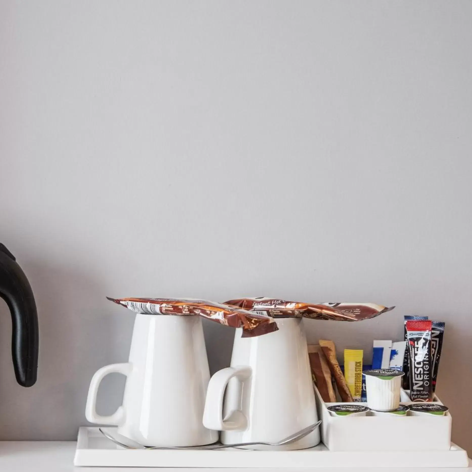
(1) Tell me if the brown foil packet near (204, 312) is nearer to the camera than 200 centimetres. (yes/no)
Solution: Yes.
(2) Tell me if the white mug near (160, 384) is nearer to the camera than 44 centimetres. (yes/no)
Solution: No.
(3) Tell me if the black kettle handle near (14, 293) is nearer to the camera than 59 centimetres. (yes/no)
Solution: No.
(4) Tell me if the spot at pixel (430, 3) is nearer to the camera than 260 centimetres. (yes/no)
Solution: Yes.
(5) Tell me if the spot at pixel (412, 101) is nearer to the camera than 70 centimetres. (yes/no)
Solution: No.
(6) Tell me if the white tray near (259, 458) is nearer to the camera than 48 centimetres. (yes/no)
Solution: No.
